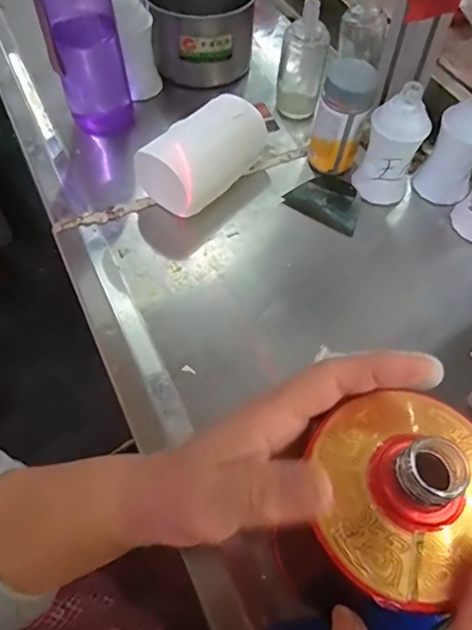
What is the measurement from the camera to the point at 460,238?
0.507 meters

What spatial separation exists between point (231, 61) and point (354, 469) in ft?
1.865

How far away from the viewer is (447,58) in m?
0.614

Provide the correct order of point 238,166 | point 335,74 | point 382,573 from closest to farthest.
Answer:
point 382,573 → point 335,74 → point 238,166

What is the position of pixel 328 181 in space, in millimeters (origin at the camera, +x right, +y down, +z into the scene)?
(100, -145, 516)

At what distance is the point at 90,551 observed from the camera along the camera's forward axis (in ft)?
0.831

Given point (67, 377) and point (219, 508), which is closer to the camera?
point (219, 508)

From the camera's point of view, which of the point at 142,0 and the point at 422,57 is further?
the point at 142,0

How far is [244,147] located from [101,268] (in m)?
0.198

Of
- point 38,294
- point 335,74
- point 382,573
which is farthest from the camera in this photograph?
point 38,294

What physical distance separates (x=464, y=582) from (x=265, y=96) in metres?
0.619

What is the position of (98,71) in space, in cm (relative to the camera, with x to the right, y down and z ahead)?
(-14.7, -26.1, 51.1)

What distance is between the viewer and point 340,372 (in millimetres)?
210

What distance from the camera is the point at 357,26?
54.5cm

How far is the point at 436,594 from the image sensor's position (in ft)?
0.591

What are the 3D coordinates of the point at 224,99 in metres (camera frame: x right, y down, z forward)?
(-0.012, -0.225, 0.498)

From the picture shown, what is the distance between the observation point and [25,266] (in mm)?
1180

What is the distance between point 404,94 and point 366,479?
1.230 ft

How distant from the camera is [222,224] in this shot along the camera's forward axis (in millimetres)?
520

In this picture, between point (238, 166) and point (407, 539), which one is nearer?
point (407, 539)

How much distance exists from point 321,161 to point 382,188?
0.250 feet

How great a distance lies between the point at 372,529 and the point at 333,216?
367 mm

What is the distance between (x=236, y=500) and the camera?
0.620 ft
